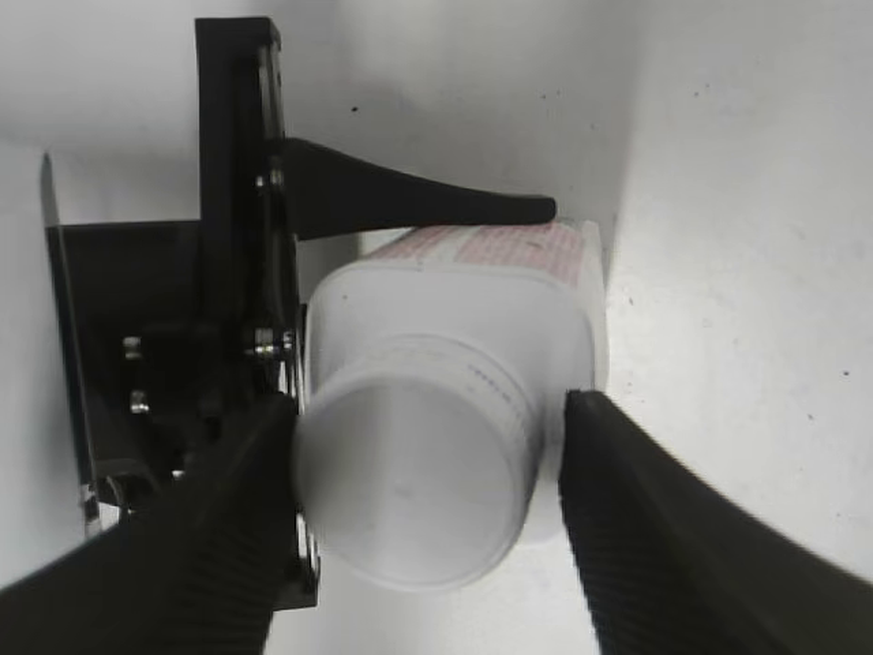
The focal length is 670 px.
Operator: Does a 0.021 m opening suffice to grasp the cap at (416, 471) across its width?
[1] Yes
[2] No
Robot: [2]
